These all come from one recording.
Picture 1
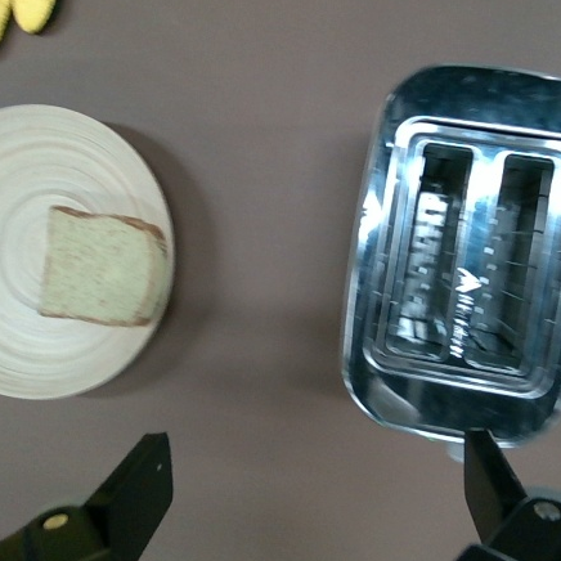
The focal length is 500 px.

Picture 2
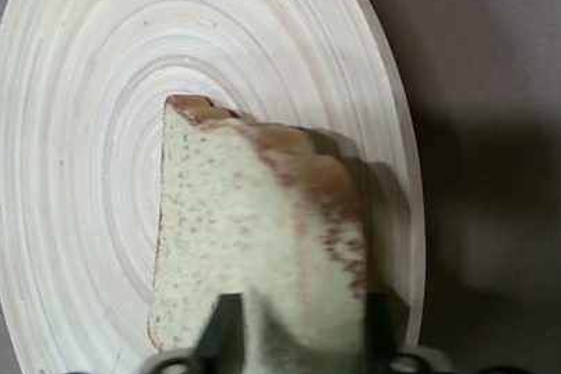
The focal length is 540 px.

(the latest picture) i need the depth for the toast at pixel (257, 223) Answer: 16.0 cm.
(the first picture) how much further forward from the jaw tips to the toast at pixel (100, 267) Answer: 34.2 cm.
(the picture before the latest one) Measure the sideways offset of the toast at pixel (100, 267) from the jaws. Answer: 23.8 cm to the left.
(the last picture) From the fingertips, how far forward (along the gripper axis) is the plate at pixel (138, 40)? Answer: 11.9 cm.
